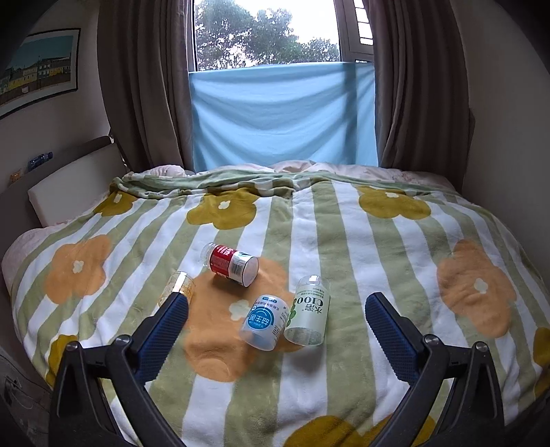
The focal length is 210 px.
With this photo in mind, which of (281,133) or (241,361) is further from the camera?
(281,133)

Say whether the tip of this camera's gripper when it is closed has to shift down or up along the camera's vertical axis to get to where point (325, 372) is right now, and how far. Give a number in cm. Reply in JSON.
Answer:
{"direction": "down", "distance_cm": 16.9}

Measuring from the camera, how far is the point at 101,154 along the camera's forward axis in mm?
828

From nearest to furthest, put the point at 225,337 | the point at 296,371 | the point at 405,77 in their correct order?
the point at 296,371, the point at 225,337, the point at 405,77

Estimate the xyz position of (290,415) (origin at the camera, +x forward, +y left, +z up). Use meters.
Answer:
(0.210, -0.022, -0.247)

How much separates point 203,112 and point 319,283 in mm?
1166

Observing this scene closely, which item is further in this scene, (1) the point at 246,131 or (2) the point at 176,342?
(1) the point at 246,131

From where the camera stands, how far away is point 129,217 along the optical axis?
0.662m

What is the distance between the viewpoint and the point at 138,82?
0.743 meters

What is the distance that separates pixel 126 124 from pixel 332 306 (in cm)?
136.1

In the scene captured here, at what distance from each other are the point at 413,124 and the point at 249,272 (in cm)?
105.2

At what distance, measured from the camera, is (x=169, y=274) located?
1.549 feet

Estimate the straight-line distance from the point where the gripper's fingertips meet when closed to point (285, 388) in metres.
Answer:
0.220

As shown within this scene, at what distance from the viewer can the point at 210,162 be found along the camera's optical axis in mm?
1218

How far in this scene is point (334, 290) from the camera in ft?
1.317

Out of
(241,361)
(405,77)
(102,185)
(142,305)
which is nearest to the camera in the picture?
(241,361)

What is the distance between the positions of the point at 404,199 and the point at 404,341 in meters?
0.644

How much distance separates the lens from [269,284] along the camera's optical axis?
431 mm

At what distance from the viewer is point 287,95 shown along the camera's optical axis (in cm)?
96.4

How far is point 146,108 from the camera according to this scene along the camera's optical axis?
2.662ft

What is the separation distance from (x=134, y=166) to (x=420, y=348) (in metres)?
1.412

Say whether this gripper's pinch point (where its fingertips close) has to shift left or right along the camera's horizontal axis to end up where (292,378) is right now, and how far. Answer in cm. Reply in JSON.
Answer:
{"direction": "right", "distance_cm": 2.6}

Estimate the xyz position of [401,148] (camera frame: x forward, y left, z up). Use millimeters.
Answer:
(871, -645, 439)

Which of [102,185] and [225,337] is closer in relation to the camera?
[225,337]

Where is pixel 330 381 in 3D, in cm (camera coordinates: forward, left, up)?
(24.7, -8.1, -21.4)

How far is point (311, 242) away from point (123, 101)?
1.290 m

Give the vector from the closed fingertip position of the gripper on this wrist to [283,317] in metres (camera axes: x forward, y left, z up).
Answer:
(0.182, -0.013, -0.092)
